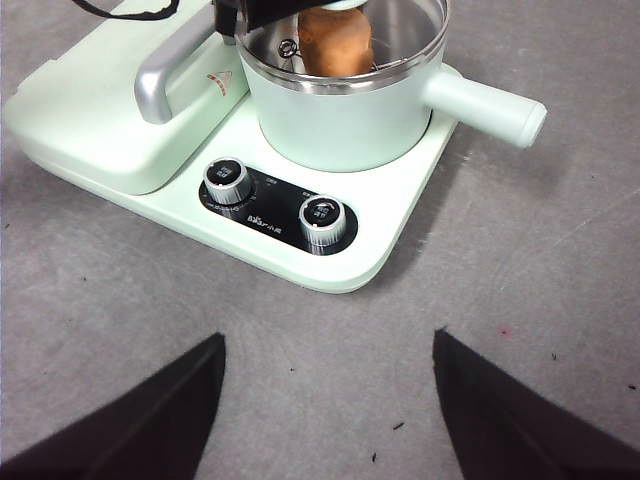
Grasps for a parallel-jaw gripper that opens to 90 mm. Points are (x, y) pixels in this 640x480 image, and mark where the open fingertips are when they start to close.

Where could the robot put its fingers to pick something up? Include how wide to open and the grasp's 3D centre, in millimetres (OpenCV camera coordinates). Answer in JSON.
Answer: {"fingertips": [[207, 156], [257, 215]], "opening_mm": 77, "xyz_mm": [-77, -43, 359]}

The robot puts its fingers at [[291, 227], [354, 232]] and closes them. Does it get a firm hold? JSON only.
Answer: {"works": true}

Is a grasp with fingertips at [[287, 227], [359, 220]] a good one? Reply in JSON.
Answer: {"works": true}

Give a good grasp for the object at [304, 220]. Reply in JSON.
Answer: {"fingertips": [[287, 229], [359, 222]]}

